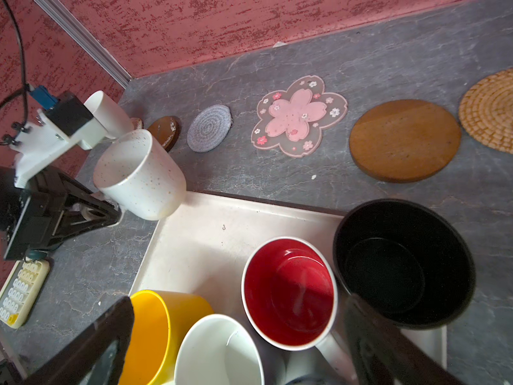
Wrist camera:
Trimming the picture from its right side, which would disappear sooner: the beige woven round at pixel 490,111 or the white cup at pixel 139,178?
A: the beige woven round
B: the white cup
A
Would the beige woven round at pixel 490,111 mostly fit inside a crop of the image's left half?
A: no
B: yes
A
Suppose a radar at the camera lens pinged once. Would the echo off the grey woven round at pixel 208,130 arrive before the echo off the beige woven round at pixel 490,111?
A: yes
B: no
B
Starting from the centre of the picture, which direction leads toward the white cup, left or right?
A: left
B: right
A
